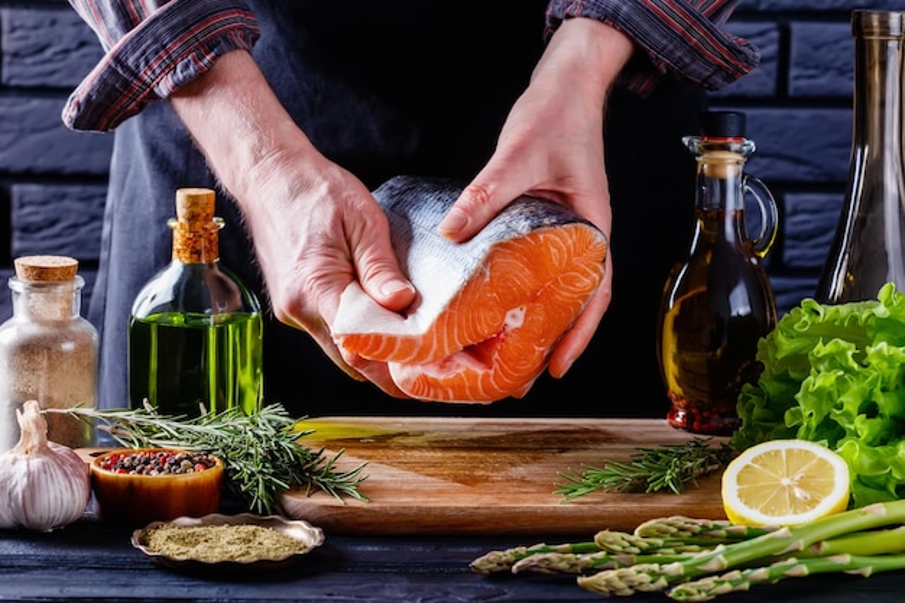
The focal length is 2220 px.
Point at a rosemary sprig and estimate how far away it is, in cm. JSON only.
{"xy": [239, 447], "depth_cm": 123.9}
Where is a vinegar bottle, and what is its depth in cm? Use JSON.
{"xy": [717, 285], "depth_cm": 131.8}
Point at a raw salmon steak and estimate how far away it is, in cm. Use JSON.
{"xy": [474, 295], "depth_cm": 120.5}
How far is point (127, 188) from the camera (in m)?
1.55
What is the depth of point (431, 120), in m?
1.49
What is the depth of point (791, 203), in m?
1.75
